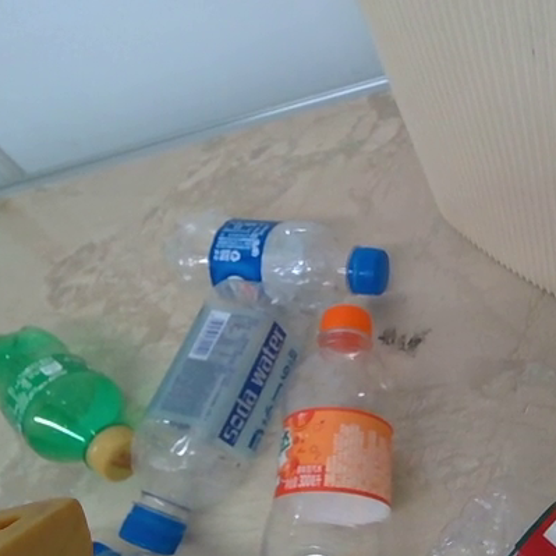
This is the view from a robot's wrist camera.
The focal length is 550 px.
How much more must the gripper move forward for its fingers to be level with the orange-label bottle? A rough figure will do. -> 13 cm in the pointing direction.
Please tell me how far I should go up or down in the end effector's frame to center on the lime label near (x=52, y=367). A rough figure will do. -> Go 11 cm down.
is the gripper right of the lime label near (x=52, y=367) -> yep
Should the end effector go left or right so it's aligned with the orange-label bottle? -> Confirmed: left.
